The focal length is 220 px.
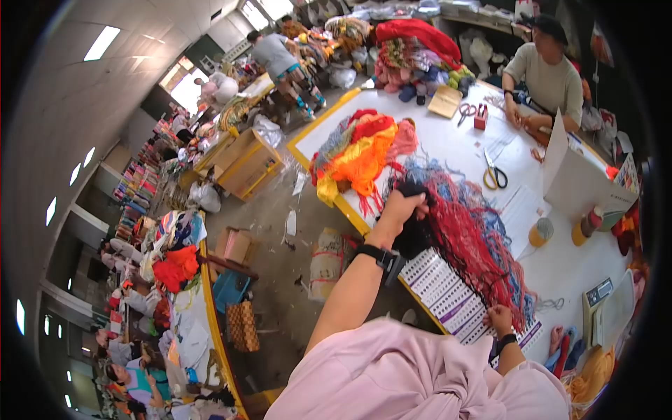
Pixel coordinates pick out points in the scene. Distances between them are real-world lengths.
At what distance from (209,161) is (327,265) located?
2.56m

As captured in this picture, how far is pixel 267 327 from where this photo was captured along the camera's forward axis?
5.394 feet

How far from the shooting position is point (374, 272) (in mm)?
371

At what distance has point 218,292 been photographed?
186.0 cm

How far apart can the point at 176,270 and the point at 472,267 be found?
1.92 meters

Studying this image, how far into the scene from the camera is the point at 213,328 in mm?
1046

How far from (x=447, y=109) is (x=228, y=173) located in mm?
2257

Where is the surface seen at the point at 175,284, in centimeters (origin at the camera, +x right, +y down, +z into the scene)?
(-127.3, 59.9, 138.0)

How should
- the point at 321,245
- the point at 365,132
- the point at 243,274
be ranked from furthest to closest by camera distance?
the point at 243,274 > the point at 321,245 > the point at 365,132

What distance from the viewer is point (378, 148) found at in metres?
0.94

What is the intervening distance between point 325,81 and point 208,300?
12.757ft

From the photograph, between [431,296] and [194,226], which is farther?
[194,226]

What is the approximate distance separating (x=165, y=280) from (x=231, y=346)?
0.79 metres

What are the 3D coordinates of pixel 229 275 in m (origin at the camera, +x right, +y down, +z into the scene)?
(-0.964, 0.617, 1.871)

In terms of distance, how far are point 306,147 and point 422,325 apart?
1.38 metres

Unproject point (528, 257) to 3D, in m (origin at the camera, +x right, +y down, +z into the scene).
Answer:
(0.743, 0.167, 0.524)

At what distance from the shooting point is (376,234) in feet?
1.30

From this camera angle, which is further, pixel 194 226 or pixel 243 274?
pixel 243 274

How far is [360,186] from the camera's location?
0.96 meters

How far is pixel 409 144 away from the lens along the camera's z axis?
0.94 m

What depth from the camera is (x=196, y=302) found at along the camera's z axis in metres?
1.24

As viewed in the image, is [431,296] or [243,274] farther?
[243,274]

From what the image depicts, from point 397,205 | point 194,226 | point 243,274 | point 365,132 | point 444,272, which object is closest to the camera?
point 397,205
